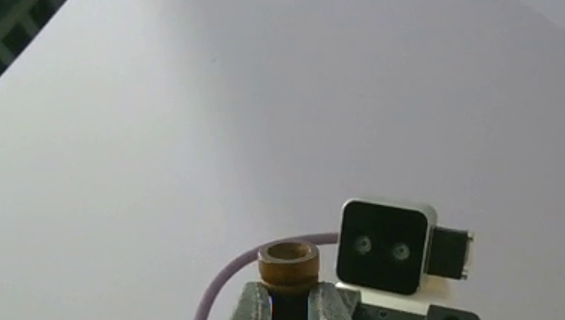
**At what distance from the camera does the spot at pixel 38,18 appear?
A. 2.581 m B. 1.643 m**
A

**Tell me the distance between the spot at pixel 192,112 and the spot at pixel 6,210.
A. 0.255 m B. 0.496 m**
A

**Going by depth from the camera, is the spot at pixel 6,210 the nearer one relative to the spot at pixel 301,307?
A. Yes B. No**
B

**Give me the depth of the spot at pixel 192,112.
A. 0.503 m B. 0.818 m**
B

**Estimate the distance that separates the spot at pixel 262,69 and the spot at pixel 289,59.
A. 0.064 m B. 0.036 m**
B

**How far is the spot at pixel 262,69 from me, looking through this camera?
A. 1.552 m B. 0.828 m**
B

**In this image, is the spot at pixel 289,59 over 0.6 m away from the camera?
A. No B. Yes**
B

